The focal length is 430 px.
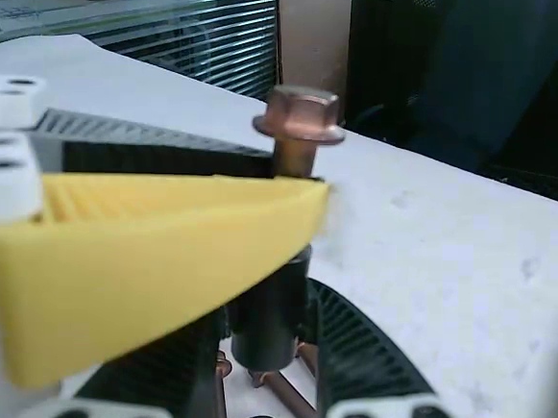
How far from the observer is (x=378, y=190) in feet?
1.212

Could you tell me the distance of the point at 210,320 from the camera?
0.109 metres

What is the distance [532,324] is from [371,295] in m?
0.095

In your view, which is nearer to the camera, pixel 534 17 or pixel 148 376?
pixel 148 376

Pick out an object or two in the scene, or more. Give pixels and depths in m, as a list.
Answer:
- black sleeve (272, 331): 0.117 m

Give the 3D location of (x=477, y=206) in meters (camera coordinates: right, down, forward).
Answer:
(0.161, -0.002, 0.358)

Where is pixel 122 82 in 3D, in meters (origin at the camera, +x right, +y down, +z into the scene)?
(-0.188, -0.152, 0.520)

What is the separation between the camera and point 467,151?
398 mm

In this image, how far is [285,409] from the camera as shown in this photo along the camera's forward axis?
0.674 feet

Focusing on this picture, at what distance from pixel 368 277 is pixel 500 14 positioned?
9.13 inches

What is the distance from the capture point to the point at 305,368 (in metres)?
0.224

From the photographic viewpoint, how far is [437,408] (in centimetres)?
7.9

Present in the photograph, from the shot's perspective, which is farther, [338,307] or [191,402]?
[338,307]

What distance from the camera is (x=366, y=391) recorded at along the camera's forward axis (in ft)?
0.275

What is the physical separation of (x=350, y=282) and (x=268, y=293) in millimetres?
178

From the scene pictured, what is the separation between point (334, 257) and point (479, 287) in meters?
0.094

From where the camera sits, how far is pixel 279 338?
0.392 ft
